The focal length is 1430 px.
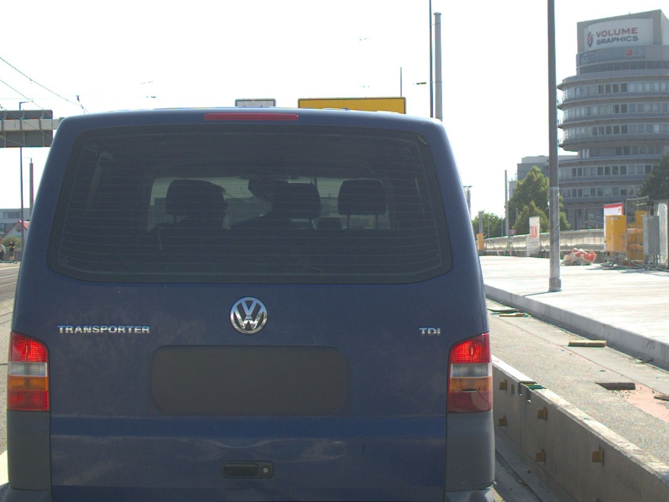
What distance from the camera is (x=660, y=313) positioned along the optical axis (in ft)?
70.7

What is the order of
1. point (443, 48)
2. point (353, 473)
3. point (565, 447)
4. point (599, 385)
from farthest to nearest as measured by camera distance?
1. point (443, 48)
2. point (599, 385)
3. point (565, 447)
4. point (353, 473)

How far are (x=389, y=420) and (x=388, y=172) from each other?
2.84 feet

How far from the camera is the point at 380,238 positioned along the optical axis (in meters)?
5.12

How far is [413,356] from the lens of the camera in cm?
507

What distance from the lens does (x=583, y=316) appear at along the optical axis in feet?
72.9

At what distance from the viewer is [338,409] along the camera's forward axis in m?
5.00

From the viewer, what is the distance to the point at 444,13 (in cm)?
5990

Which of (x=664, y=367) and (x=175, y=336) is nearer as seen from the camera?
(x=175, y=336)

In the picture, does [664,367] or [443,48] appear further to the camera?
[443,48]

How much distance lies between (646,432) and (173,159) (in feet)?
21.9

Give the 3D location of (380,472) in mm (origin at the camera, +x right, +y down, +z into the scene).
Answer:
(161, 768, 5003)

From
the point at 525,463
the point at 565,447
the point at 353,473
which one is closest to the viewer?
the point at 353,473

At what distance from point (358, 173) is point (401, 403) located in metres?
0.82

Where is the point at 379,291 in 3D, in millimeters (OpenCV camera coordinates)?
(158, 142, 5042)

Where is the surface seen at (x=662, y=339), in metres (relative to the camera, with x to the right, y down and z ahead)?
(3.96, 1.06, 17.31)

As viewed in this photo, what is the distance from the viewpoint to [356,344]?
5.02 m

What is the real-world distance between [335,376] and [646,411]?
24.8ft

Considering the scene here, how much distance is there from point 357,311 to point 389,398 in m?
0.32

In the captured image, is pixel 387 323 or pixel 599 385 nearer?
pixel 387 323

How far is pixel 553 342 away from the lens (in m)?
18.8

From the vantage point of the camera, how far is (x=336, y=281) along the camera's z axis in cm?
504

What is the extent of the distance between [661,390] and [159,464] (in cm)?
994
